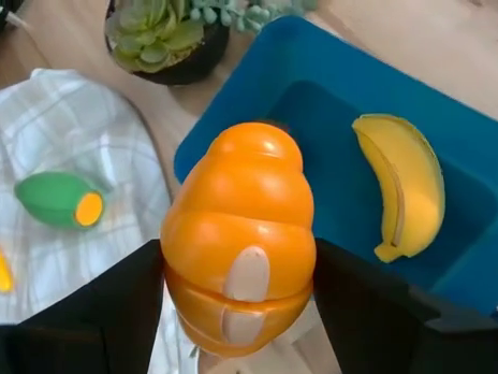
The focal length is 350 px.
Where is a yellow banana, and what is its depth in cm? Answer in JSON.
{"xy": [405, 193], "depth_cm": 20.6}
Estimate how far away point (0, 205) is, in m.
0.38
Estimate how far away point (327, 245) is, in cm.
9.9
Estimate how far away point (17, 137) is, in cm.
33.0
